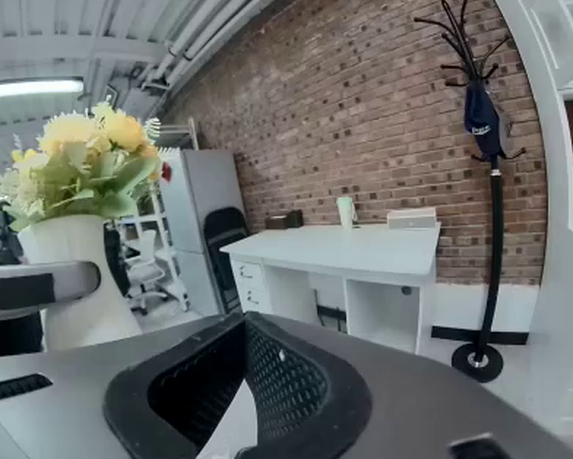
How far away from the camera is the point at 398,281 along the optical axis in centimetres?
76.2

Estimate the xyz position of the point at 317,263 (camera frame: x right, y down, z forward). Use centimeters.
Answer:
(13.5, 14.7, 95.8)

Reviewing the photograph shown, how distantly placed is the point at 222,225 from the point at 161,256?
0.99 m

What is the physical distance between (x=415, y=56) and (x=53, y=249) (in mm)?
1530

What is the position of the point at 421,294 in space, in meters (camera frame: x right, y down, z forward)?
(0.495, 0.238, 0.764)

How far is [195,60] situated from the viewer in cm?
166.2

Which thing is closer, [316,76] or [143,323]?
[316,76]

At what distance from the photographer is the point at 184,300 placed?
2.10m

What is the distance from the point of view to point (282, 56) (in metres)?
1.36

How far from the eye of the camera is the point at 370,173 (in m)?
1.32

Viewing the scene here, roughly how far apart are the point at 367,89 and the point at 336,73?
231 millimetres

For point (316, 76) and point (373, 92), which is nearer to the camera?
point (373, 92)

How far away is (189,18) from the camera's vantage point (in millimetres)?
1448

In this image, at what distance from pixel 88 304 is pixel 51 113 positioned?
13.512ft

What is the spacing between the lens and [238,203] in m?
1.95

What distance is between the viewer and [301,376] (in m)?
0.07

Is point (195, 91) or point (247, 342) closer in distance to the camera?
point (247, 342)
